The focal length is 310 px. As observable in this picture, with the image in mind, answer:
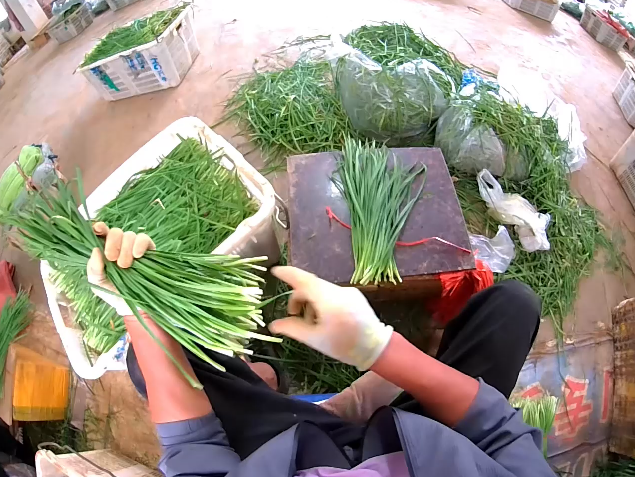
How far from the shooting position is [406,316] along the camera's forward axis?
2.783 feet

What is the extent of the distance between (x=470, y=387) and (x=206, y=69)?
1812mm

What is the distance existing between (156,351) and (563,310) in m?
1.227

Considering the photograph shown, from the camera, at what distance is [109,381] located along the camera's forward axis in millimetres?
855

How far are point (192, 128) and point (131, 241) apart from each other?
579mm

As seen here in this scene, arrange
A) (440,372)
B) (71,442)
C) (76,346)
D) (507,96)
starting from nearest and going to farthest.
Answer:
1. (440,372)
2. (76,346)
3. (71,442)
4. (507,96)

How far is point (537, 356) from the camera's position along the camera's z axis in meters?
0.808

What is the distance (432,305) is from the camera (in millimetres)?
821

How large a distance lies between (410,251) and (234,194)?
1.479 ft

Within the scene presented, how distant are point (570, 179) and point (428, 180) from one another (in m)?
0.921

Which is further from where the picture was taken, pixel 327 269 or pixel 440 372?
pixel 327 269

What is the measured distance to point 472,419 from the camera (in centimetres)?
31.5

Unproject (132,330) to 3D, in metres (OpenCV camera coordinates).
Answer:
(-0.264, 0.129, 0.366)

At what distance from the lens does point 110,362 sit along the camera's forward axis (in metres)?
0.551

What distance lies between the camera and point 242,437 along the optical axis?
0.428 meters

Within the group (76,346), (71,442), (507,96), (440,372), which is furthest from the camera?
(507,96)

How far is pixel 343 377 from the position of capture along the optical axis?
0.781 metres

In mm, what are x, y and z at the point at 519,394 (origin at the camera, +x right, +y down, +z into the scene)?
(664, 489, 737)

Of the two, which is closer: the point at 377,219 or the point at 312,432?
the point at 312,432

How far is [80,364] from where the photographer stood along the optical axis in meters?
0.543

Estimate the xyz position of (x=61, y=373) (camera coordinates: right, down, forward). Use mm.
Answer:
(-997, 509, 791)

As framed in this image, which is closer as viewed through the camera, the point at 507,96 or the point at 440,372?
the point at 440,372

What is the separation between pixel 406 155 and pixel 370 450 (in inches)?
28.12
